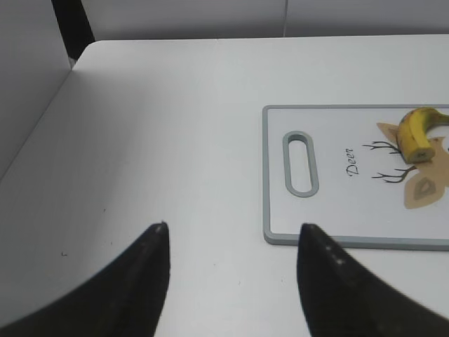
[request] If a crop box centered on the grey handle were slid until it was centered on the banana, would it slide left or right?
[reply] Right
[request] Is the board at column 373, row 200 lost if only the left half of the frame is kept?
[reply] Yes
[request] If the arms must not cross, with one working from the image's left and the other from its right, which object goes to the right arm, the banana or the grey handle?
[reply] The banana
